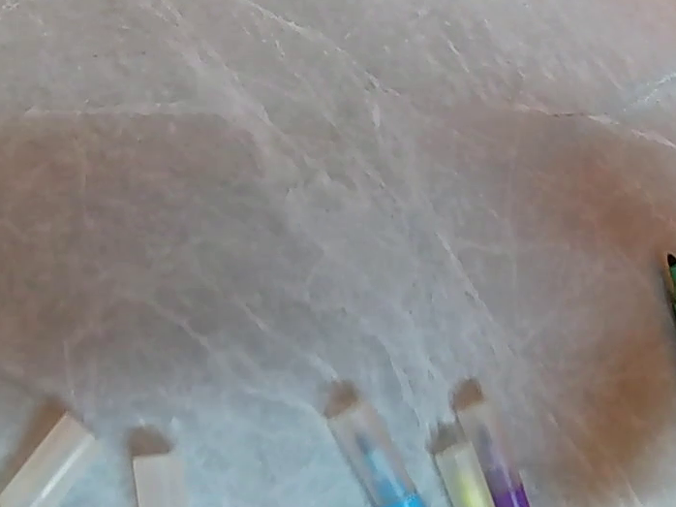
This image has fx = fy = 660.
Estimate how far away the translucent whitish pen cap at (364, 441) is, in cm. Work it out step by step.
Physical size ≈ 3.8 cm
Endpoints: (346, 406), (396, 502)
Apparent size = √((396 − 346)² + (502 − 406)²) = 108 px
Distance from the camera = focal length × physical size ÷ apparent size = 660 × 3.8 ÷ 108 = 23.2 cm
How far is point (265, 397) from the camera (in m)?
0.217
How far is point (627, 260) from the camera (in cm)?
29.5
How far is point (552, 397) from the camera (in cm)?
26.3
